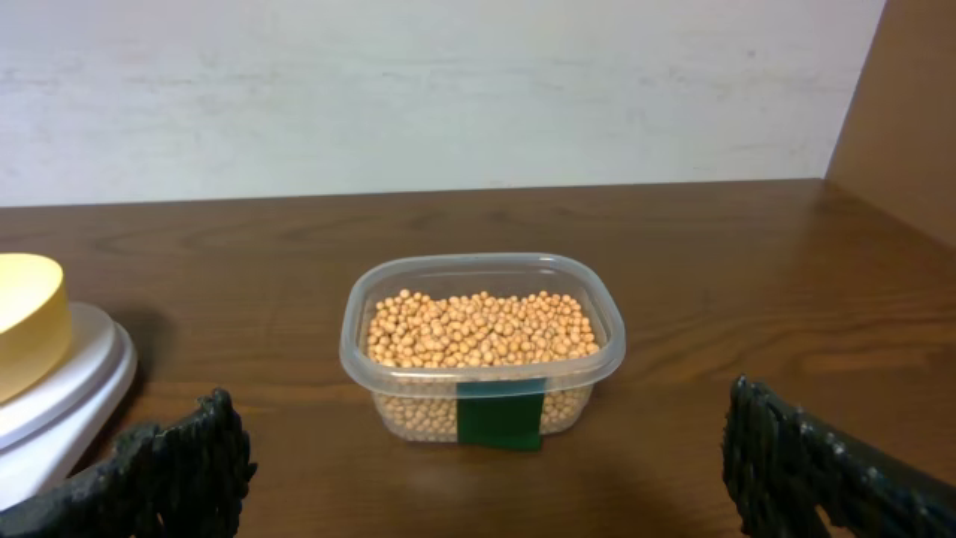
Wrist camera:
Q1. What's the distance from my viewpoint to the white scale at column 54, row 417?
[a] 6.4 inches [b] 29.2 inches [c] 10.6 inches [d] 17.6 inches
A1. [c]

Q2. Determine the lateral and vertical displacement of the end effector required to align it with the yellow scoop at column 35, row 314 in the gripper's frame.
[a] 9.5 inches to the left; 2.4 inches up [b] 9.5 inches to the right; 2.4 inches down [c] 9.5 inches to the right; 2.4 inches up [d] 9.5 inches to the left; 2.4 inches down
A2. [d]

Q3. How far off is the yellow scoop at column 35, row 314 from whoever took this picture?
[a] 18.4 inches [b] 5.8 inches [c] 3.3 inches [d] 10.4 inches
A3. [d]

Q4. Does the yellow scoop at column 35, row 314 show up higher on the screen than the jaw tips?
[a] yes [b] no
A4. [a]

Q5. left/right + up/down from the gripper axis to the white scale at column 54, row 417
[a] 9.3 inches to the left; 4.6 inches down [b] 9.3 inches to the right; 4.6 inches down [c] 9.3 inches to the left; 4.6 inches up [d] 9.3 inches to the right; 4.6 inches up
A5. [a]

